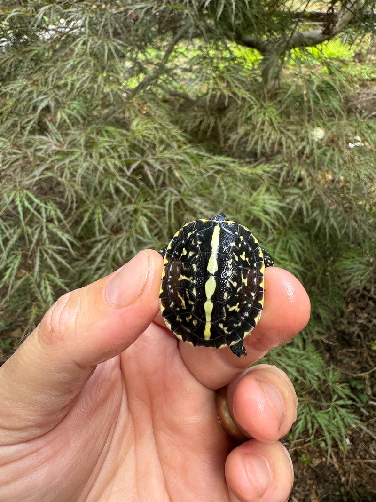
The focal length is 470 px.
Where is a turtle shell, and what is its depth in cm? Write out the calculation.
Position in the image: (213, 283)
Opposite edges: (210, 346), (216, 216)
Size in the image = sqrt((216 - 210)**2 + (346 - 216)**2) = 130 px
True size ~ 3.1 cm
Distance from the camera = focal length * true size / size in the image = 470 * 3.1 / 130 = 11.2 cm
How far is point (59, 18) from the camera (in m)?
0.139
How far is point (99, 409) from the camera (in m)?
0.108
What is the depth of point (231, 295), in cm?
10.9
